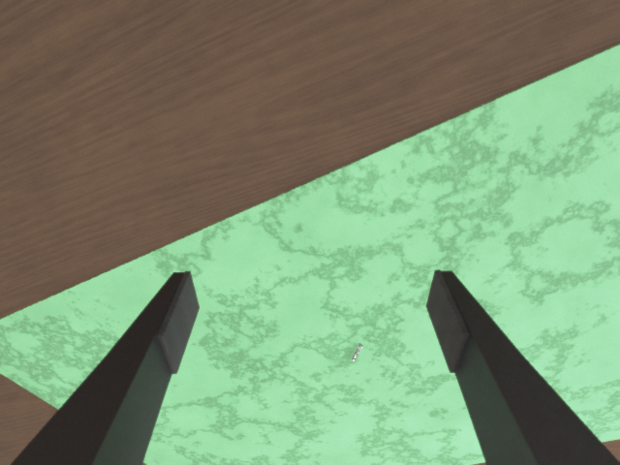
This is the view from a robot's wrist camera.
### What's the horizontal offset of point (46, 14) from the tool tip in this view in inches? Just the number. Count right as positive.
-5.0

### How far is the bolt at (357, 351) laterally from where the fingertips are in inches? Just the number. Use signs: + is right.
1.5

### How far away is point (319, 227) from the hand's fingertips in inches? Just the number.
4.7

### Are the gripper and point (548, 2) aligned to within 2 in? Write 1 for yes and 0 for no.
0

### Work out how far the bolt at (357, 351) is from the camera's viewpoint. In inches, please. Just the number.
11.8

